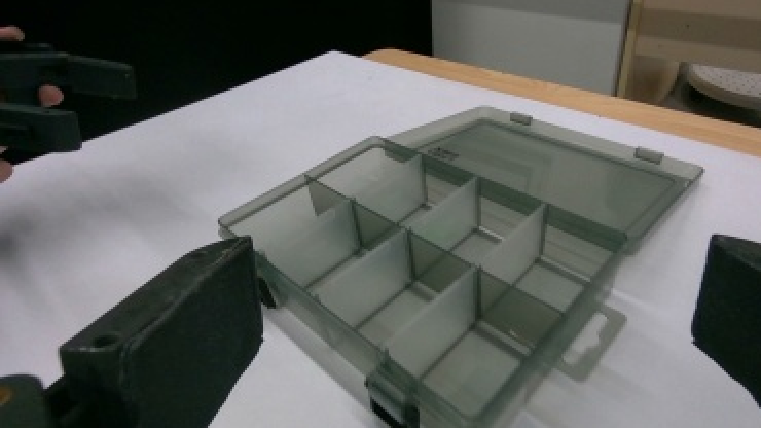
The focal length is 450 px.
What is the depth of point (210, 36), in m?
0.990
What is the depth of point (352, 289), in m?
0.227
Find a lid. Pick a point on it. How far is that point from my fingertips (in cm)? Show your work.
Where the fingertips would meet: pixel (470, 248), depth ≈ 11.2 cm
Lid: pixel (613, 182), depth ≈ 32.7 cm
Ahead = object depth - fingertip depth = 32.7 - 11.2 = 21.5 cm
Right of the fingertips ≈ 12.2 cm
Down from the fingertips ≈ -3.6 cm
Straight-line distance = √(ahead² + right² + down²) = √(21.5² + 12.2² + (-3.6)²) = 25.0 cm
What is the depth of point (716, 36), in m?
1.188
